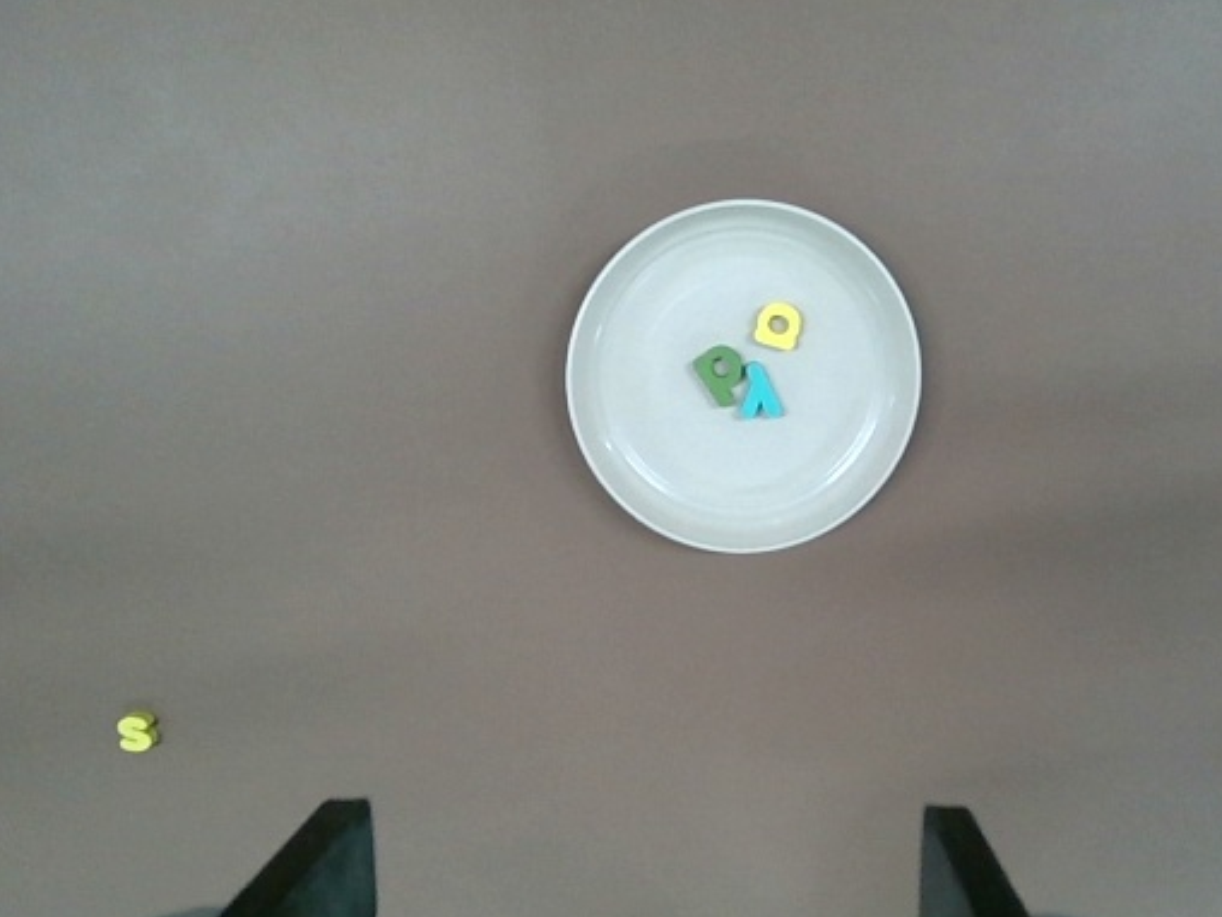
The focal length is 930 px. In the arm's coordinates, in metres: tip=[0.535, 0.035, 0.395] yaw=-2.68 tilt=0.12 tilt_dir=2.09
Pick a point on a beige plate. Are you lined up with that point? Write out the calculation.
Beige plate: pixel (641, 472)
Spot straight below the gripper: (687, 433)
Offset right in the image ≈ -0.028 m
Offset up in the image ≈ -0.022 m
Image right, in the arm's axes = (cos(yaw), sin(yaw)) = (cos(-2.68), sin(-2.68)) = (-0.895, -0.445)
Image up, in the arm's axes = (-sin(yaw), cos(yaw)) = (0.445, -0.895)
Move = offset right · image right + offset up · image up = -0.028 · (-0.895, -0.445) + (-0.022) · (0.445, -0.895) = (0.015, 0.032) m
Goal = tip + move = (0.535, 0.035) + (0.015, 0.032) = (0.550, 0.067) m
Distance to move = √(0.015² + 0.032²) = 0.035 m
Lined up (within 0.02 m)? 0.035 ≥ 0.02, so no
